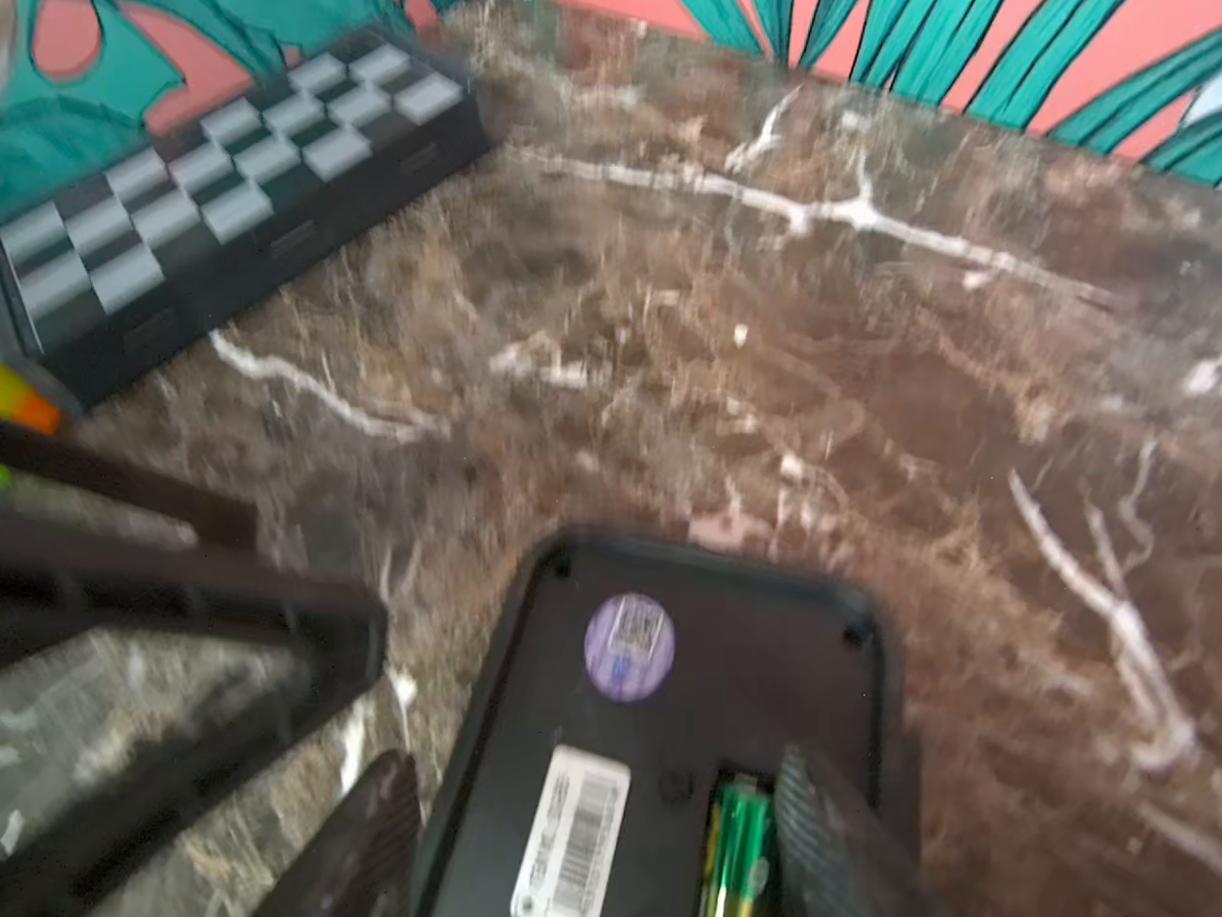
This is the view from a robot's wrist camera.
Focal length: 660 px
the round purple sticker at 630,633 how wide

23 mm

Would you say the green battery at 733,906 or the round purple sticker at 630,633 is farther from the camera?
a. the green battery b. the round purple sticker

b. the round purple sticker

